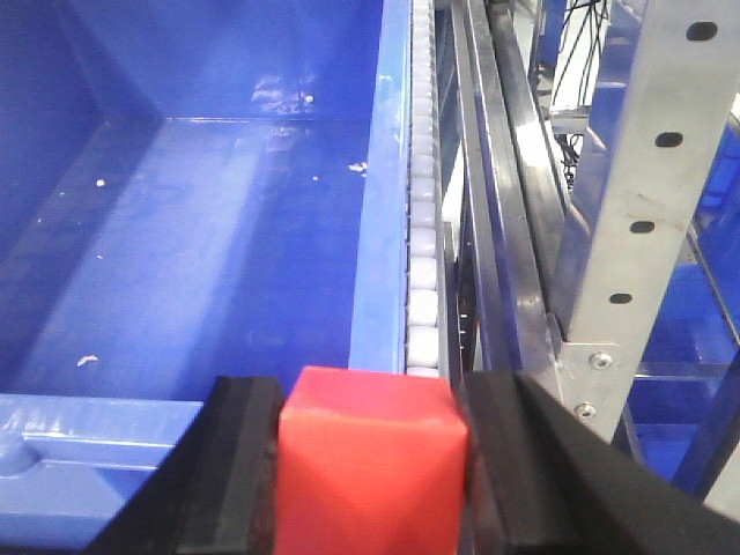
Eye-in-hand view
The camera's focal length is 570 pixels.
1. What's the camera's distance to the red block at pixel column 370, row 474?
9.7 cm
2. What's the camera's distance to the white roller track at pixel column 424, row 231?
51.1 cm
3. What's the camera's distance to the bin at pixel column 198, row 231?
50.3 cm
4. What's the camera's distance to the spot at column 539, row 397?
9.7 cm
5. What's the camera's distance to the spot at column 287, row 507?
9.9 cm
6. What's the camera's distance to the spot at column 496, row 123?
59.2 cm
